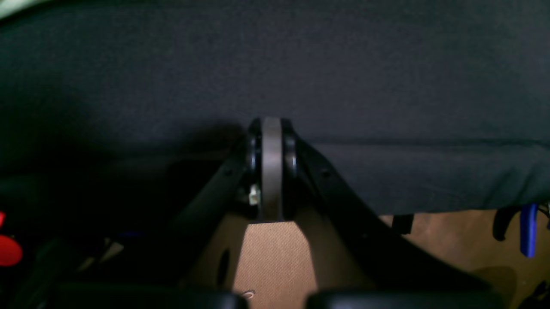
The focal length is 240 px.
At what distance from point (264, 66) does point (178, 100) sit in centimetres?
5.4

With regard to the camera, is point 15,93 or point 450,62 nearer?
point 15,93

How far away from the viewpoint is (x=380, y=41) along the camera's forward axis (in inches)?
6.10

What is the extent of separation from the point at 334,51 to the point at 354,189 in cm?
9.8

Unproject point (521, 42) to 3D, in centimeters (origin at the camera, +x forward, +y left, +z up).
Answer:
(18.2, -19.4, 8.9)

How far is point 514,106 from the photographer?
19.5 centimetres

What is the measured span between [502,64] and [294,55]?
0.564 feet

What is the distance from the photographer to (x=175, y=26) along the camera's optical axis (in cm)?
12.7

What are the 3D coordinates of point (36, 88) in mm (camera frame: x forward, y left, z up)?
(119, 123, 34)

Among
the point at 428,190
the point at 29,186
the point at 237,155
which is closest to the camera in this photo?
the point at 237,155

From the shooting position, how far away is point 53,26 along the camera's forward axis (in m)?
0.11

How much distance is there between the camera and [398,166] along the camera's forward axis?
0.588 feet

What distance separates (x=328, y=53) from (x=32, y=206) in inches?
7.70

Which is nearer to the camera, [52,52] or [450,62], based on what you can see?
[52,52]

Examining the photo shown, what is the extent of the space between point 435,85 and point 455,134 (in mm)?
46

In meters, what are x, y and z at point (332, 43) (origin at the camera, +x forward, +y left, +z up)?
(0.148, -0.036, 0.070)

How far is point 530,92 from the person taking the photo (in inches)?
7.73

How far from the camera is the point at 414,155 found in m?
0.18

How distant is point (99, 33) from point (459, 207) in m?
0.29

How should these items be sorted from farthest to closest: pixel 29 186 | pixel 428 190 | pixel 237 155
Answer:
1. pixel 428 190
2. pixel 29 186
3. pixel 237 155

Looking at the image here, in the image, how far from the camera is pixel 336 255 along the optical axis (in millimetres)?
62

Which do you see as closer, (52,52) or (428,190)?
(52,52)

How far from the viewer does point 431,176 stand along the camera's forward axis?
0.618 ft
